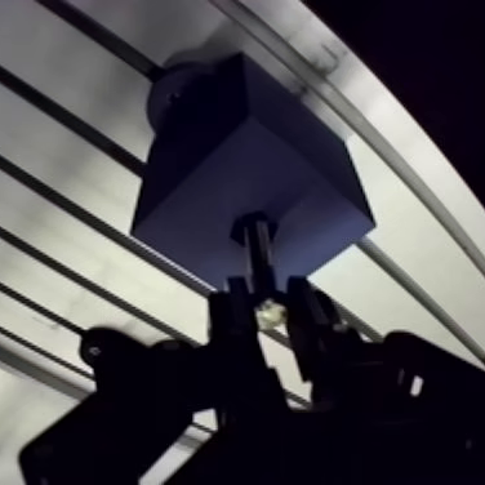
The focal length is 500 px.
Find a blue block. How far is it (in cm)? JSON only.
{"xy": [247, 158], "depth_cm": 17.9}
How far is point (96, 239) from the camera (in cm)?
30.7
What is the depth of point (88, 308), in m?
0.353
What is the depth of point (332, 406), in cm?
11.1
